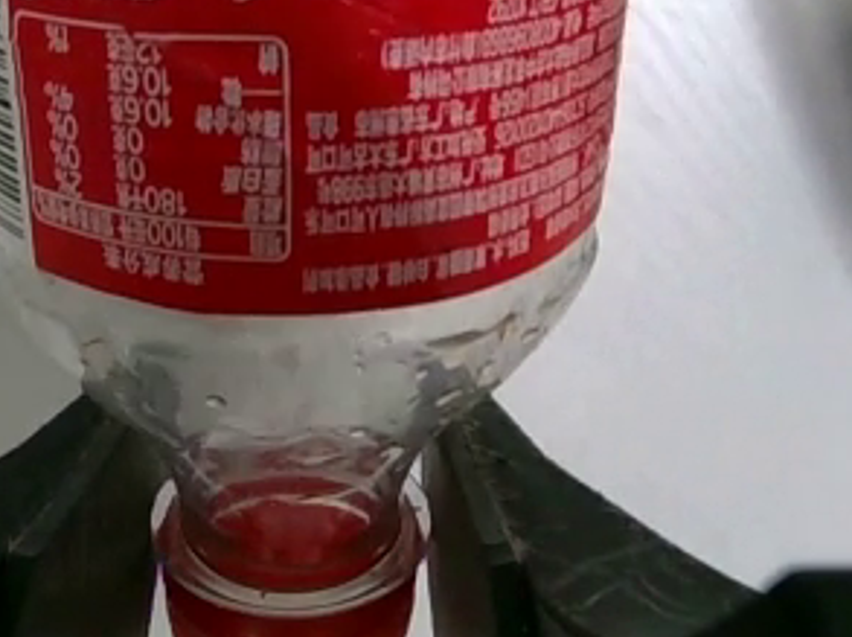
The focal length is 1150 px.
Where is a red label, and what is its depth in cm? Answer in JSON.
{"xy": [300, 77], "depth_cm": 8.3}
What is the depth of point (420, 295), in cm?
9.3
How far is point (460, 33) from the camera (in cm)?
8.4
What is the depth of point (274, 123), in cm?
8.4
